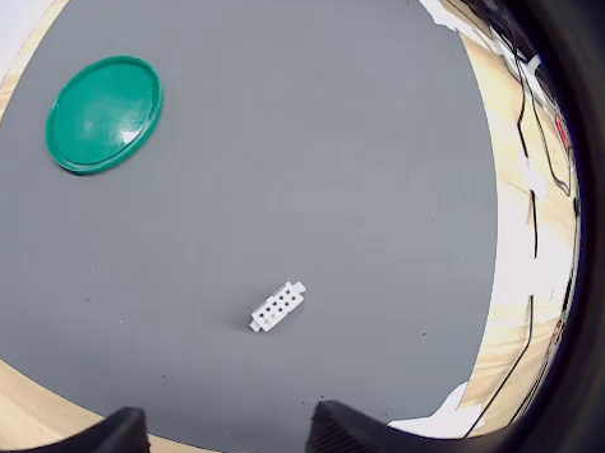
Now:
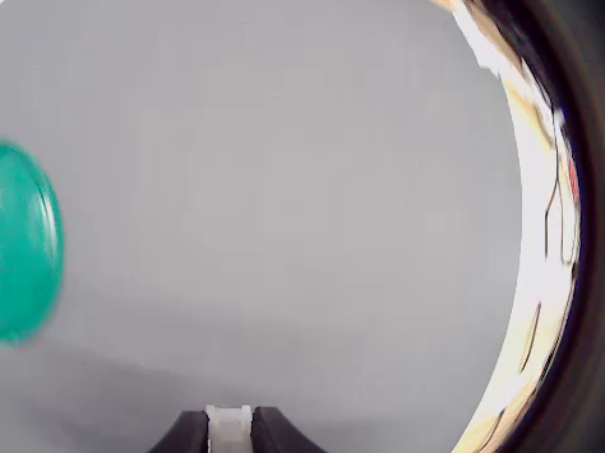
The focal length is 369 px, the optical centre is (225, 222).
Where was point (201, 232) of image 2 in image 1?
[250, 89]
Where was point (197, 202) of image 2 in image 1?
[247, 75]
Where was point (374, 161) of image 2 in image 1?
[349, 58]
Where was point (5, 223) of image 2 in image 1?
[117, 96]
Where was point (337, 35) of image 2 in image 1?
[323, 1]
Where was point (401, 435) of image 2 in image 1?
[419, 263]
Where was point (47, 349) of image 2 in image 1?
[136, 172]
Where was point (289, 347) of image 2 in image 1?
[308, 154]
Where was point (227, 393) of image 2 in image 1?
[269, 188]
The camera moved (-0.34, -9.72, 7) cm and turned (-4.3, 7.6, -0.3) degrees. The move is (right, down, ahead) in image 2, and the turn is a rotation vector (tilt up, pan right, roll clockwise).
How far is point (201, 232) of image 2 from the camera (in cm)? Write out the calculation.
In image 1: (250, 89)
Lens distortion: too large to triangulate
Estimated depth ≈ 12.7 cm
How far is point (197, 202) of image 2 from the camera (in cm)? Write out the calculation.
In image 1: (247, 75)
Lens distortion: too large to triangulate
Estimated depth ≈ 12.7 cm
